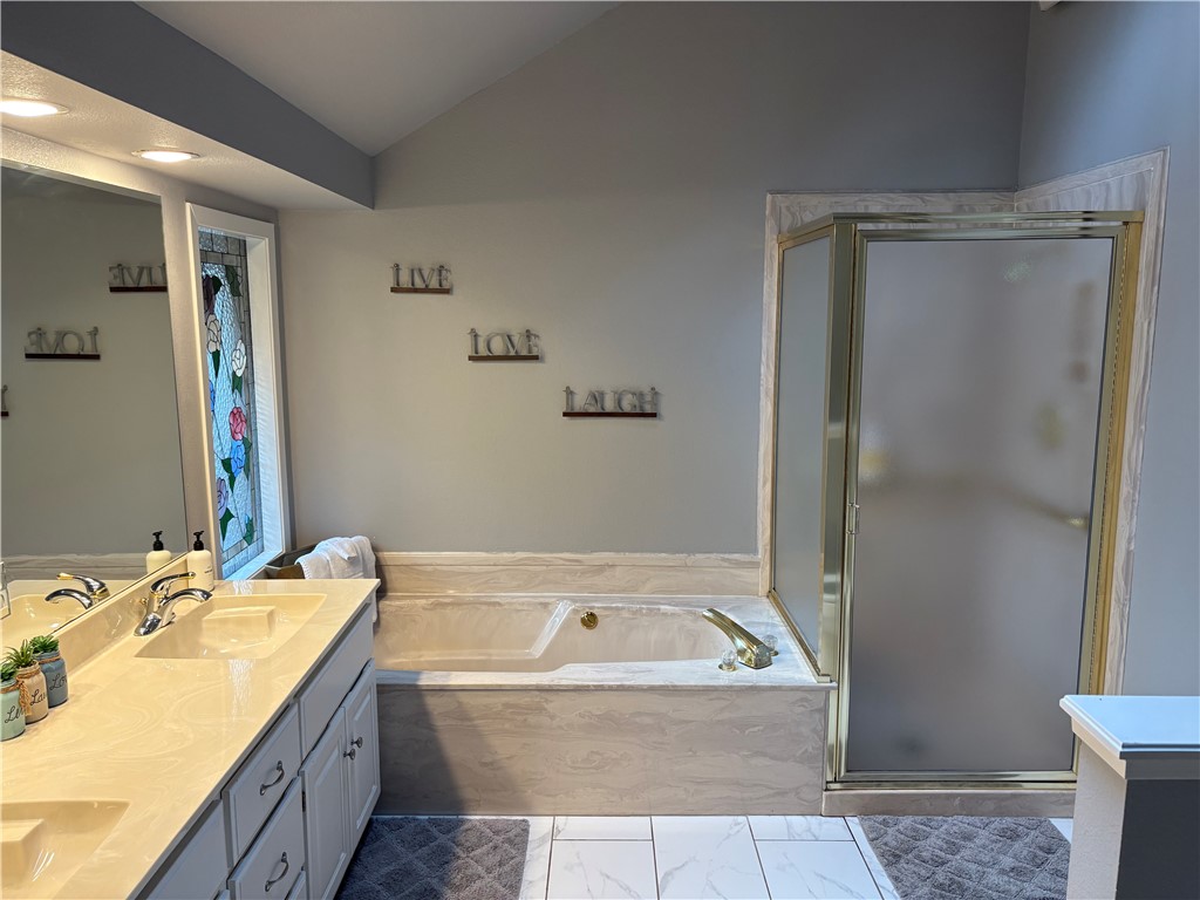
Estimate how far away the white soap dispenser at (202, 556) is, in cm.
265.6
